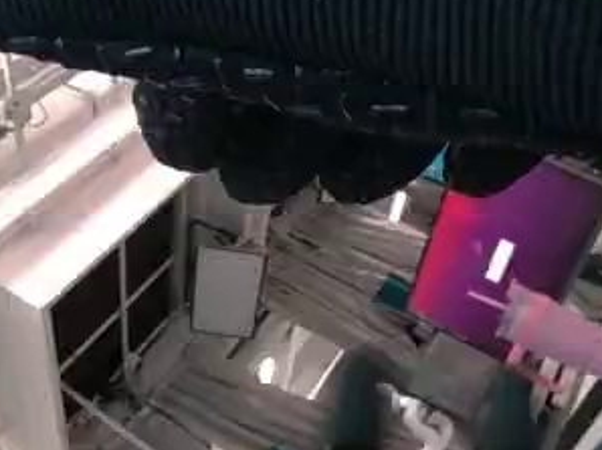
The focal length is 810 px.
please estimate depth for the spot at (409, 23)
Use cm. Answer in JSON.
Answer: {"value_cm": 7.0}
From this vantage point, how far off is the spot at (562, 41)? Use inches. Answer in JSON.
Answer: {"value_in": 2.6}
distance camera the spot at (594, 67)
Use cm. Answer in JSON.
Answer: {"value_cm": 6.5}
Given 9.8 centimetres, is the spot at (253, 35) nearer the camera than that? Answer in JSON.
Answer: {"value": true}
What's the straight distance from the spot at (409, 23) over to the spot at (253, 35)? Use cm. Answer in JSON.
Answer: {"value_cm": 1.5}
